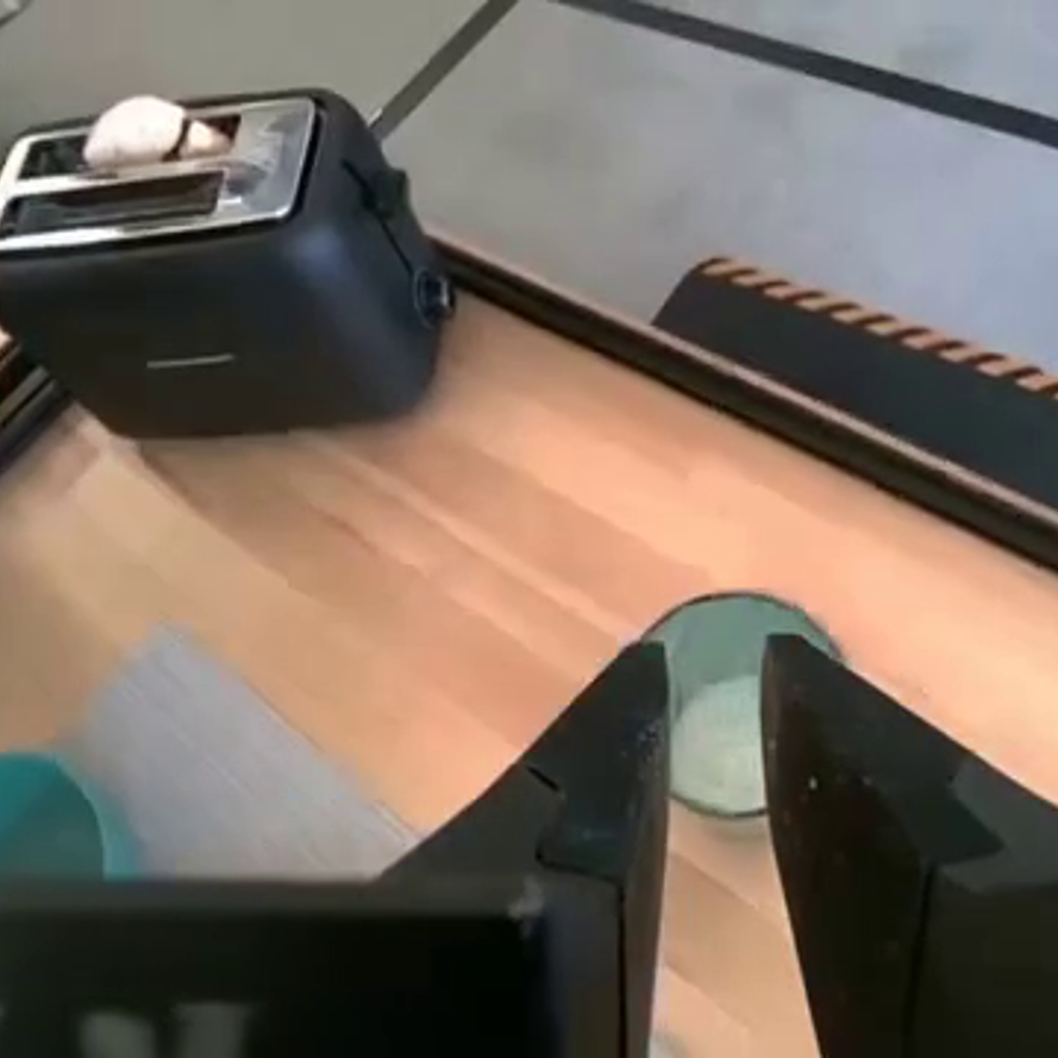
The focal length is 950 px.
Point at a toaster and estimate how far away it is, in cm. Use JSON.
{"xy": [221, 289], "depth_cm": 52.2}
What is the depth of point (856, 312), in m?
1.631
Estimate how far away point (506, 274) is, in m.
0.675
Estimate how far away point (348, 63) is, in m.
2.267
